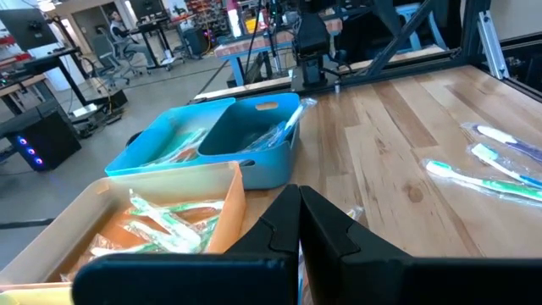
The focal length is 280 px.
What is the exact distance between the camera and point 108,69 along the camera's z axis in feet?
16.644

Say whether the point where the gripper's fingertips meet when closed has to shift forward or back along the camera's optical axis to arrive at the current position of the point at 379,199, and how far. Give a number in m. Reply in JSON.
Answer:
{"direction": "forward", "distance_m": 0.246}

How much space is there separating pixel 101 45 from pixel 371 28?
16.471 ft

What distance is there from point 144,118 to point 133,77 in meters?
2.348

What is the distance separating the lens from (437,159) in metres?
0.391

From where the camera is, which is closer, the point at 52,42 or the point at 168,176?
the point at 168,176

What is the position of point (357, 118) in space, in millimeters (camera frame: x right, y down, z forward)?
(171, -73, 551)

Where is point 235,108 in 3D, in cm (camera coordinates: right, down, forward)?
(-7.5, -9.4, 55.5)

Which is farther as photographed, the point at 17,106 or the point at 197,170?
the point at 17,106

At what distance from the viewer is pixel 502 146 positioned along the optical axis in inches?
14.87

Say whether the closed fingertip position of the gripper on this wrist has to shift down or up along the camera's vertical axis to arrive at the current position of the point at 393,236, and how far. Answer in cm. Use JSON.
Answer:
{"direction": "down", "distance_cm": 7.3}

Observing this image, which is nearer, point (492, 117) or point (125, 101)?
point (492, 117)

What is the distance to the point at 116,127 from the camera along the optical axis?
3.555 metres

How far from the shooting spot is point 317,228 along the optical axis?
0.074 metres

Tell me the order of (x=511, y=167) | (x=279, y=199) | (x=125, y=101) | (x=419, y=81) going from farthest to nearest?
(x=125, y=101) → (x=419, y=81) → (x=511, y=167) → (x=279, y=199)

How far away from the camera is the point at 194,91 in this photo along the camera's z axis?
401.1 centimetres

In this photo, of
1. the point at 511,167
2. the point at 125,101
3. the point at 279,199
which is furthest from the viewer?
the point at 125,101

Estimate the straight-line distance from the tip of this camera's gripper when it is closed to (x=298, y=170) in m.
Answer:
0.341

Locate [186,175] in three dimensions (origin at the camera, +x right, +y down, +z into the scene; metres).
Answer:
(-0.129, 0.032, 0.411)

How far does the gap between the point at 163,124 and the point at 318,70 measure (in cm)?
40.0

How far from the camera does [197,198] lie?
42.4cm

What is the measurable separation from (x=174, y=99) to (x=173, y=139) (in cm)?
359.1

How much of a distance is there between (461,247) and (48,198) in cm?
303.5

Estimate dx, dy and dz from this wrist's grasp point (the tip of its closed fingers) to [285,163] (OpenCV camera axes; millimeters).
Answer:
(9, -6, 290)

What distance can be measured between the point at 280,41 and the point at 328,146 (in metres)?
1.303

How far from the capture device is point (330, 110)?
0.606m

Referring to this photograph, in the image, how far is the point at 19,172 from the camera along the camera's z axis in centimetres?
304.2
